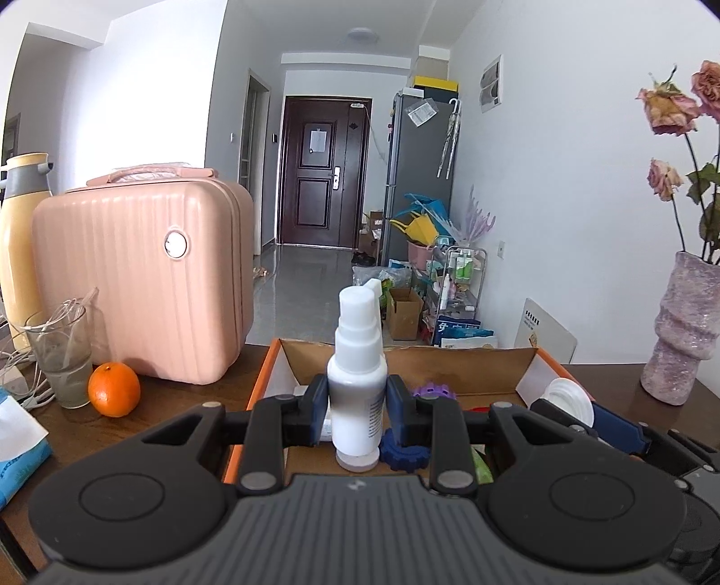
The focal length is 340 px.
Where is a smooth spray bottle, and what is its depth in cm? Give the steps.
Position in the image: (357, 396)
Edge pixels: (328, 379), (387, 374)
Apparent size = √((387 − 328)² + (379 − 374)²) = 59 px
Physical size ≈ 2.5 cm
Depth = focal length × physical size ÷ apparent size = 340 × 2.5 ÷ 59 = 14.4 cm
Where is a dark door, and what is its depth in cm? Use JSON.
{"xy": [322, 173], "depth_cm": 427.4}
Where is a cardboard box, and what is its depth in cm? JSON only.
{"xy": [405, 355], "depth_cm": 37.3}
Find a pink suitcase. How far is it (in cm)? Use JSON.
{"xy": [139, 288], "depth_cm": 30.2}
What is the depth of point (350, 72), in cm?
371.6
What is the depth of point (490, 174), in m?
1.85
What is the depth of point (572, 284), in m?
1.02
